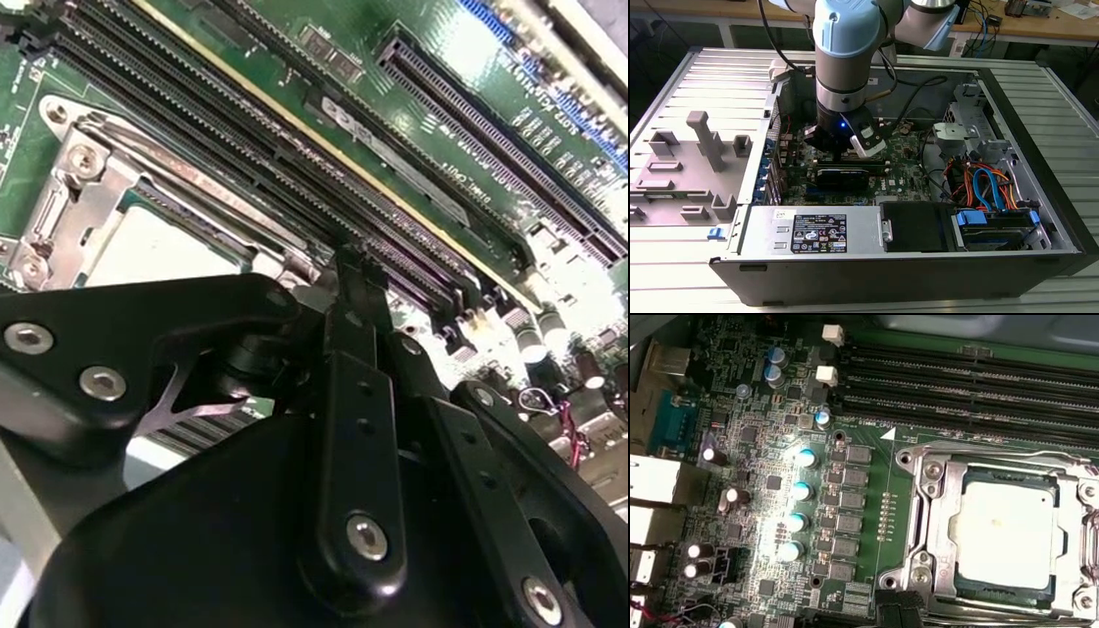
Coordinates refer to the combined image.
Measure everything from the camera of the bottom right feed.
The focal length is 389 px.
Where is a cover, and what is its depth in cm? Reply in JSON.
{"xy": [1075, 471], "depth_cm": 17.3}
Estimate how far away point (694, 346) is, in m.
0.191
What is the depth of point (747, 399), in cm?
18.8
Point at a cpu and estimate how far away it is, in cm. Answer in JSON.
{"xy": [1006, 530], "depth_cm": 16.6}
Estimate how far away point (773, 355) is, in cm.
18.4
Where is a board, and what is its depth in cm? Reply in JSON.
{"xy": [762, 497], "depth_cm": 17.9}
